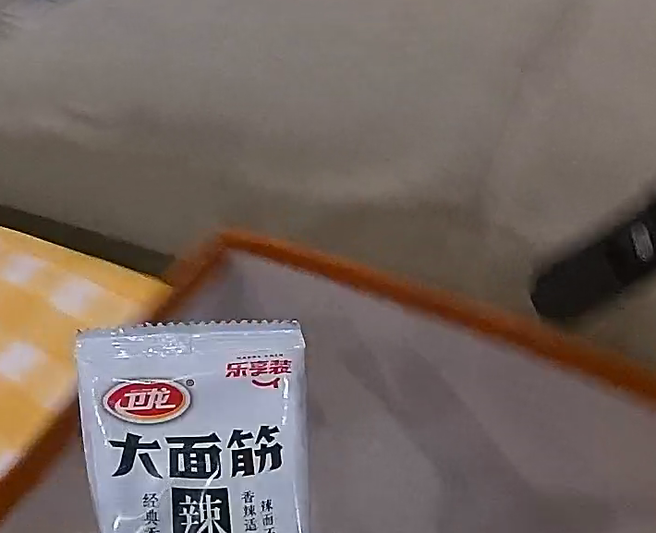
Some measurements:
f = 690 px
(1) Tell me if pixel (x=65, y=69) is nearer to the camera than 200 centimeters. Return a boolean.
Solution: True
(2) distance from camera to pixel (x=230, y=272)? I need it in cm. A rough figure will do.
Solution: 26
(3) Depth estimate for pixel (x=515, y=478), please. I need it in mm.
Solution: 255
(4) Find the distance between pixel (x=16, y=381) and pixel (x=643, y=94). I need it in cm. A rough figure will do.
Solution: 49
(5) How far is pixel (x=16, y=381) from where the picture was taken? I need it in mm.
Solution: 372
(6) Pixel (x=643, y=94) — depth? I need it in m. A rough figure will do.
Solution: 0.49
